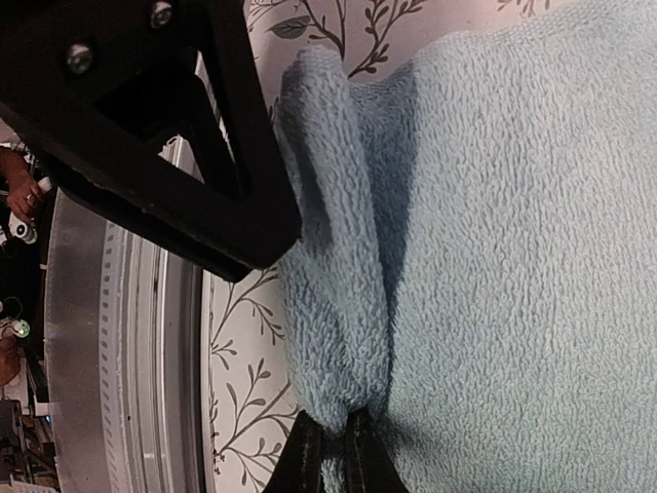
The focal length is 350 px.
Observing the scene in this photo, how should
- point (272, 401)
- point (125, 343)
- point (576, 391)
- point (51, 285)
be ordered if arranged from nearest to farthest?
point (576, 391) < point (272, 401) < point (125, 343) < point (51, 285)

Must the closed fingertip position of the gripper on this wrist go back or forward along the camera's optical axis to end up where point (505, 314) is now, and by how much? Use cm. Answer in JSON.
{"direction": "back", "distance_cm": 1.9}

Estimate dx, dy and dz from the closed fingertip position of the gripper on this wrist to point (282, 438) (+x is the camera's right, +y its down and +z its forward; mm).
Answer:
(-19, 21, 25)

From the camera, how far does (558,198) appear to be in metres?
0.070

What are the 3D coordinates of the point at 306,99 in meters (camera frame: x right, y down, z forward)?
(-0.006, -0.039, 0.089)

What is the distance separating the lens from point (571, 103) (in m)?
0.068

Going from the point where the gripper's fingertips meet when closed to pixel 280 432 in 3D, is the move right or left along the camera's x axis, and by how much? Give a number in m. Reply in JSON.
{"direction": "left", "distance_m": 0.020}

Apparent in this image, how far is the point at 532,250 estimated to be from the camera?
7.3 centimetres

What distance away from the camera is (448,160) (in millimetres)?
88

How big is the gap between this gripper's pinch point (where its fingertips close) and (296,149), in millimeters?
80

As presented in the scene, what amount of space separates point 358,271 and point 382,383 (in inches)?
1.24

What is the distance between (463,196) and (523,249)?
0.066 ft

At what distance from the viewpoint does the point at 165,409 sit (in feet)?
0.569

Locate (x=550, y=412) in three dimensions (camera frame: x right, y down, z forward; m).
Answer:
(0.052, 0.039, 0.064)

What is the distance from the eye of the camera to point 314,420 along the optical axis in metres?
0.084

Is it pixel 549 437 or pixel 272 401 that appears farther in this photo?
pixel 272 401

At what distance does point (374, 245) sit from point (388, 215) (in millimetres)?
12

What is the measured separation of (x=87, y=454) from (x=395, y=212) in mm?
415

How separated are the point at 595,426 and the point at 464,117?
8.5 centimetres

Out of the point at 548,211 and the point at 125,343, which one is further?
the point at 125,343

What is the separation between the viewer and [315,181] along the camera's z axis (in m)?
0.093

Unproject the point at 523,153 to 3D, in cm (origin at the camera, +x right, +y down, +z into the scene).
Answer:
(4.7, -2.2, 7.5)

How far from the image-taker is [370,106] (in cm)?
10.6

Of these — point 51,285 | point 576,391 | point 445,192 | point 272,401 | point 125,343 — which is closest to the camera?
point 576,391

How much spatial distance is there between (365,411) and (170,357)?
0.138 meters

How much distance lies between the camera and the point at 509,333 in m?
0.074
